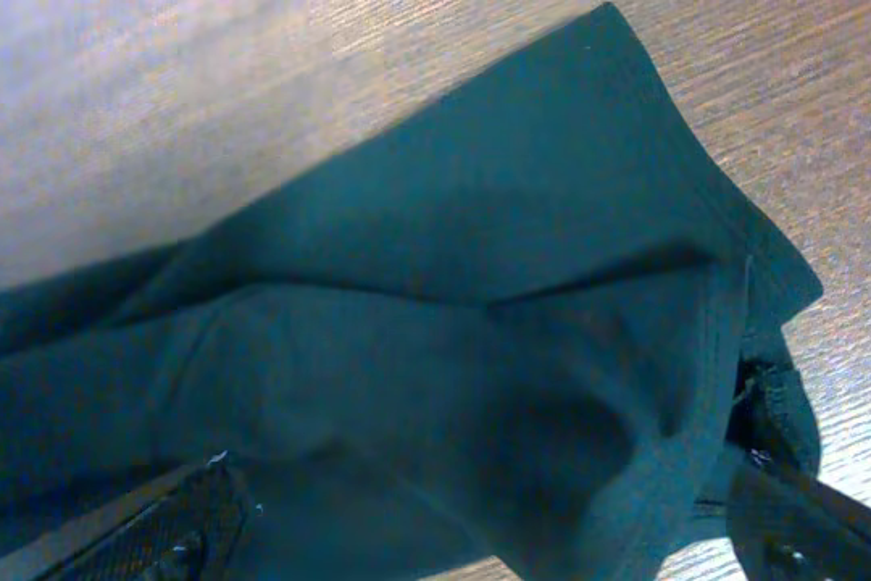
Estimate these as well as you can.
- What is the current distance between the fingertips and the dark garment near (463, 336)?
Options: 1.6 in | 3.2 in
- 3.2 in
